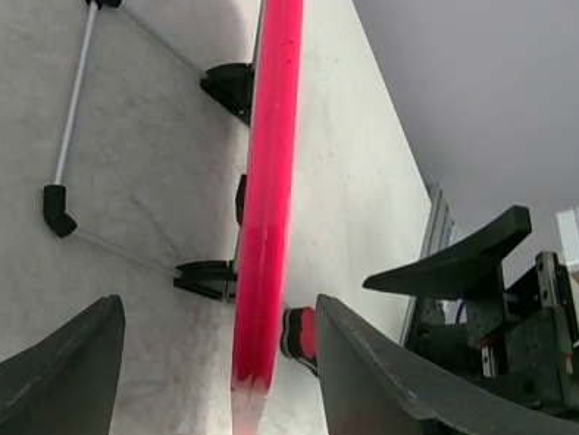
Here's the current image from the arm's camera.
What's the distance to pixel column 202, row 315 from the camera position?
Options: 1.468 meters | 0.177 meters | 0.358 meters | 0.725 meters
0.358 meters
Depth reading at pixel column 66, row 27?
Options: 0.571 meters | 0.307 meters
0.307 meters
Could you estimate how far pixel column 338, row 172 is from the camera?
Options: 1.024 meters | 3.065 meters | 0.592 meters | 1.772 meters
0.592 meters
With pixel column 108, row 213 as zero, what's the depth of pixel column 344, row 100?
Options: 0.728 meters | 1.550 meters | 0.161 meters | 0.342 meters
0.342 meters
